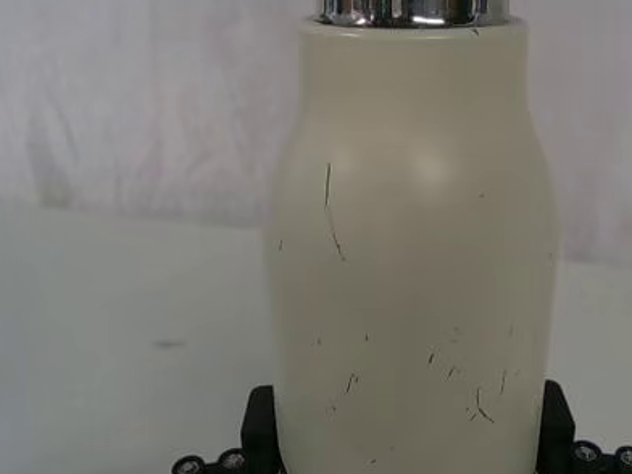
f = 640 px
I'm trying to figure out if the thermos seen at <408, 255> or the spot at pixel <265, 149> is closer to the camera. Which?
the thermos seen at <408, 255>
What's the depth to the spot at pixel <176, 265> (mm)? A rough figure will do.
~498 mm
Estimate, in the real 3D scene, the distance from the thermos seen at <408, 255> to the spot at pixel <182, 281>. (Unit: mm) A rough figure will do.
~371 mm
Find the distance between the spot at pixel <469, 212> and the camera. (Unit: mm) A rough figure will do.
~119 mm
The spot at pixel <182, 281> — depth (mm)? A rough figure will do.
~473 mm
What's the depth to the spot at pixel <173, 5> (mm)? A rough figure will do.
~558 mm
What's the camera depth reading for the spot at pixel <424, 147> (mm)? A rough figure will do.
~116 mm
The spot at pixel <249, 31>: less than 300 mm from camera?
no
